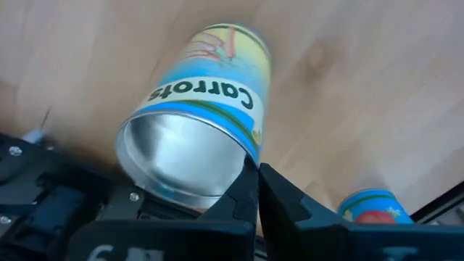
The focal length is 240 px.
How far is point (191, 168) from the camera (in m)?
0.135
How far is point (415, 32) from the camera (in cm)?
17.3
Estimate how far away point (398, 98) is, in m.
0.201
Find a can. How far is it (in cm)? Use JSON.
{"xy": [191, 134], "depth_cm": 13.1}
